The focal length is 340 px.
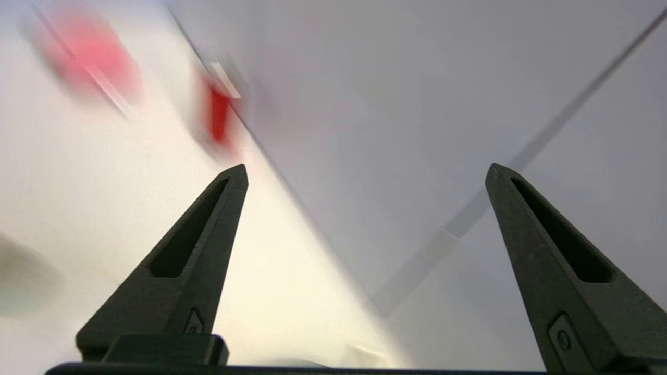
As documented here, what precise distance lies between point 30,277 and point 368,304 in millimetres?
412

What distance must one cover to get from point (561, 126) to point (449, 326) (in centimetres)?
24.6

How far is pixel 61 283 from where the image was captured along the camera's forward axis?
0.391m

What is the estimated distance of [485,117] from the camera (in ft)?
0.938

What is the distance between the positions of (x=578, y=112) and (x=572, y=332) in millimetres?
216

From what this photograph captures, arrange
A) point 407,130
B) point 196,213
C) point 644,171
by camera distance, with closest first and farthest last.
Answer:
point 196,213 → point 644,171 → point 407,130

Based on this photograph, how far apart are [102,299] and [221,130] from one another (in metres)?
0.289

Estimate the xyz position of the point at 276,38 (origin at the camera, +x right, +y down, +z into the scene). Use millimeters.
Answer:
(-84, -222, 491)

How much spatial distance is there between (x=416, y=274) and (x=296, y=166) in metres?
0.255

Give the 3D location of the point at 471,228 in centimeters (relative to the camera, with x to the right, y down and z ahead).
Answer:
(13.3, 3.7, 32.7)

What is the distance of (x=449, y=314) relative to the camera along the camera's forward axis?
37.7 centimetres

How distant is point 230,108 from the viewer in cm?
52.2

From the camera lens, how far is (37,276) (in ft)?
1.280

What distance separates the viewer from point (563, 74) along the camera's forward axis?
236mm

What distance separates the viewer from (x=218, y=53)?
25.37 inches

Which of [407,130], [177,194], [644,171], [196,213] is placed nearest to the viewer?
[196,213]

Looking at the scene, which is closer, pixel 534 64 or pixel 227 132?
pixel 534 64

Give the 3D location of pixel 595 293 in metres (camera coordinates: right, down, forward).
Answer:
(0.059, 0.023, 0.076)

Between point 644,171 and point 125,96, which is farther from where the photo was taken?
point 125,96

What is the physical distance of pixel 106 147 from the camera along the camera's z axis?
1.845ft

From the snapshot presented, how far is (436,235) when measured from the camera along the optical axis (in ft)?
1.186

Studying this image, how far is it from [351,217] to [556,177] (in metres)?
0.260
